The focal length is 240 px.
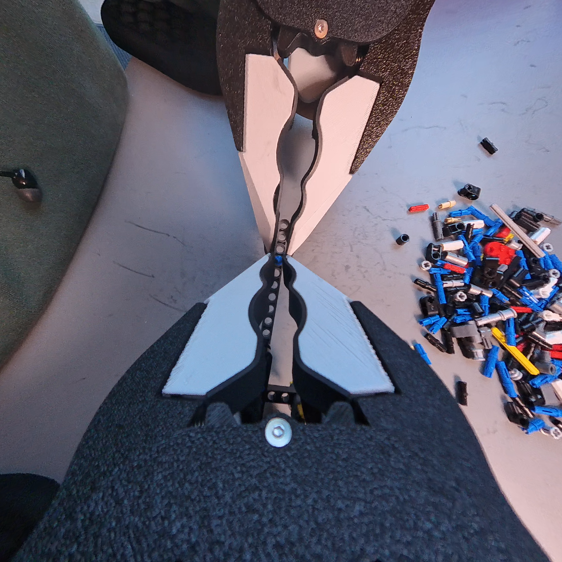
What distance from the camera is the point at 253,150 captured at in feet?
0.421

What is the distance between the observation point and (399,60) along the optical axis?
0.108 m

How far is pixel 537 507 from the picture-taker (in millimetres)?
156

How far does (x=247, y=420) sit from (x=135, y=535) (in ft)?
0.444

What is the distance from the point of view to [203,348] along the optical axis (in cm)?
7.6

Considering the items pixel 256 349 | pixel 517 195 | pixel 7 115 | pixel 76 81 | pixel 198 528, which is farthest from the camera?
pixel 517 195

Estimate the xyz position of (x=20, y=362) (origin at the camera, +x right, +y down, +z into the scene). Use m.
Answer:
(-0.197, 0.062, 0.178)

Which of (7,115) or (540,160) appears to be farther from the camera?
(540,160)

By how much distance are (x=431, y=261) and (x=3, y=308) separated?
31.7 centimetres

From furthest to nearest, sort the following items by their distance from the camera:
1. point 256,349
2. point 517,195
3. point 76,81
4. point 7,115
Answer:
1. point 517,195
2. point 76,81
3. point 7,115
4. point 256,349

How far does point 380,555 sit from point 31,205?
252mm

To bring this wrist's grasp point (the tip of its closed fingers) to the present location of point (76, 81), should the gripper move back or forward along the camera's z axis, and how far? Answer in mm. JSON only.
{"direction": "forward", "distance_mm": 30}

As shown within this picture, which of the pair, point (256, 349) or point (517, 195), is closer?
point (256, 349)

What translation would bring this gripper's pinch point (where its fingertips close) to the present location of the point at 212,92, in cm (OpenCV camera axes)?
(-6.6, -16.8, 7.6)

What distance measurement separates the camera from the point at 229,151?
21.9 centimetres

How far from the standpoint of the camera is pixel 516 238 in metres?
0.196

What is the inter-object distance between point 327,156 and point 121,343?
0.195m

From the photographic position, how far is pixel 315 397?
7.2cm

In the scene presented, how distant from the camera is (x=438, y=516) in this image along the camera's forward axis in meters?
0.041

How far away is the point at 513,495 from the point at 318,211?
0.228 m

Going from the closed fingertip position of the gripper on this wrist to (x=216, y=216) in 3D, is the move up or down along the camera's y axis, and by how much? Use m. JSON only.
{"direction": "up", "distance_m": 0.042}

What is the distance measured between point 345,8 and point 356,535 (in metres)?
0.167

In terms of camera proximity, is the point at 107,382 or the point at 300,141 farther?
the point at 300,141

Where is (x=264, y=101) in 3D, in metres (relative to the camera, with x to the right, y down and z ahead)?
(-0.008, -0.089, 0.118)

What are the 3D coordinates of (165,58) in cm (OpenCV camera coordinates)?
(-11.0, -21.3, 22.6)

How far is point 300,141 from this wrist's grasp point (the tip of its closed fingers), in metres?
0.136

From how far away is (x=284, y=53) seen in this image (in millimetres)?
112
